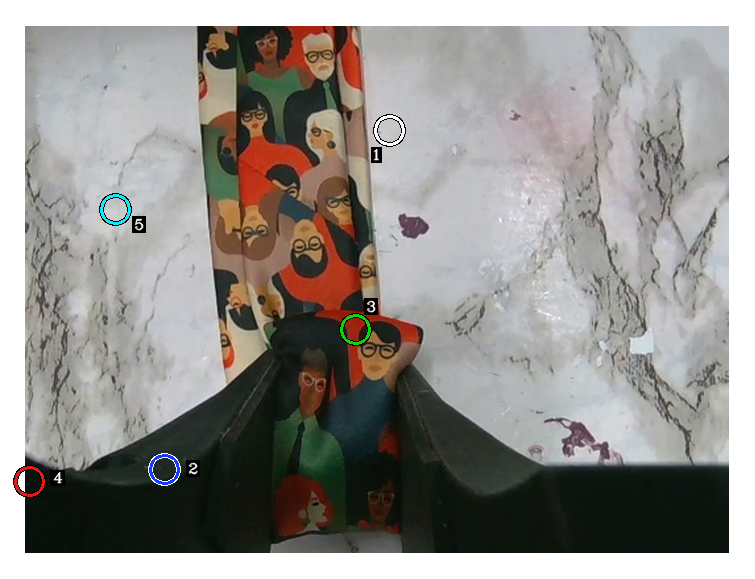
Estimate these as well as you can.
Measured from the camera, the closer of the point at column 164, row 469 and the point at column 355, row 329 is the point at column 164, row 469.
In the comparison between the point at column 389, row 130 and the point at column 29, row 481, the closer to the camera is the point at column 29, row 481.
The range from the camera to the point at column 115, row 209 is 170 mm.
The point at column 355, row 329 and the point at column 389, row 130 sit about 76 mm from each other.
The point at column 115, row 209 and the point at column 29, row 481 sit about 150 mm from each other.
